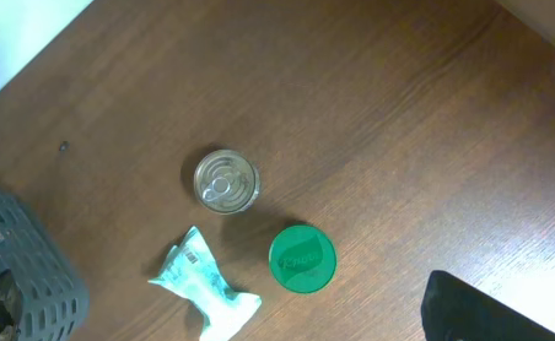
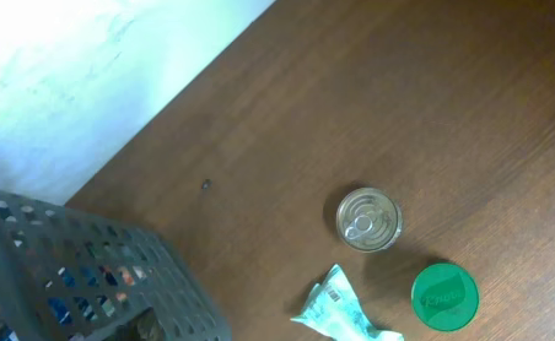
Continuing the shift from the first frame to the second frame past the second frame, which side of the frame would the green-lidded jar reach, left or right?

right

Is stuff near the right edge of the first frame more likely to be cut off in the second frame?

yes

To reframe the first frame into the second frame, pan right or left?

left

